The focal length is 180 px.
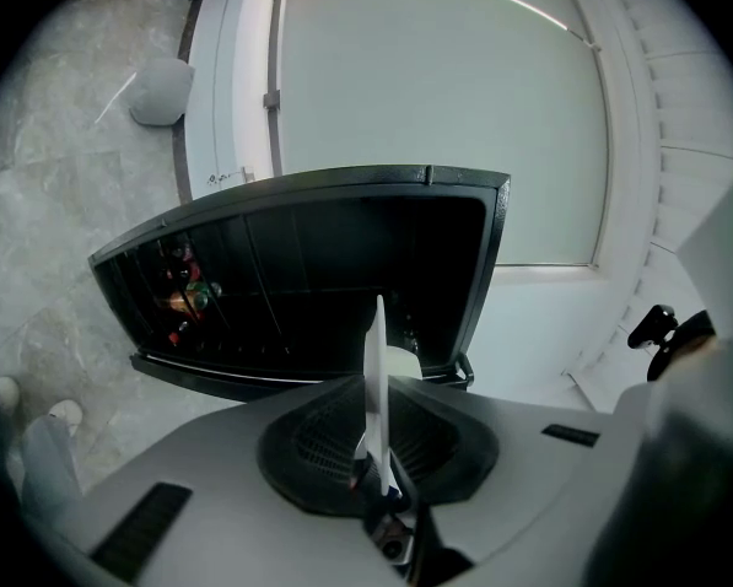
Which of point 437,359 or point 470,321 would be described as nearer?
point 470,321

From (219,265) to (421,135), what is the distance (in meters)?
0.934

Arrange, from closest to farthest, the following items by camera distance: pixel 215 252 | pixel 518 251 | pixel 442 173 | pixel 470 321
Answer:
pixel 442 173
pixel 470 321
pixel 215 252
pixel 518 251

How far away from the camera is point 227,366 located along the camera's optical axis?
0.360 meters

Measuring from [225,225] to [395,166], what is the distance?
561 millimetres

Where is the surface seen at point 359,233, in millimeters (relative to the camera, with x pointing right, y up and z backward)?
(-21, 162, -486)

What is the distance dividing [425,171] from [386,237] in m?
0.328

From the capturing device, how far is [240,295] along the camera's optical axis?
593 mm

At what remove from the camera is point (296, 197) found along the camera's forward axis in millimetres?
179

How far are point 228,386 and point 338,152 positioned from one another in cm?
89.0

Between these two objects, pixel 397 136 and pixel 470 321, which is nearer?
pixel 470 321

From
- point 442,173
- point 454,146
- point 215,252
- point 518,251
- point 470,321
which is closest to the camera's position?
point 442,173

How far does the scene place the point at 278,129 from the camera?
616 mm

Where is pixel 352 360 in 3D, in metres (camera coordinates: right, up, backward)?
(-0.028, -0.137, -0.369)

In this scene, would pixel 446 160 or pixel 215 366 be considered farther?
pixel 446 160

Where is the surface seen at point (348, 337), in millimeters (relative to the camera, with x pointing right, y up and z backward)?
(-43, -101, -424)

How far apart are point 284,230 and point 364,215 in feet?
0.730

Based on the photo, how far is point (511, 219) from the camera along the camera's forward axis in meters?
0.760

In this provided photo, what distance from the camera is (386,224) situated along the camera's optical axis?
0.472 meters

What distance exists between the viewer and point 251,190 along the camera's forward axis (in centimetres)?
17.4

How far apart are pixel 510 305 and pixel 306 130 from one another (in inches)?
49.51

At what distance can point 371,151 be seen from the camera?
0.664 metres

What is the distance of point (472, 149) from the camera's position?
62.1 centimetres
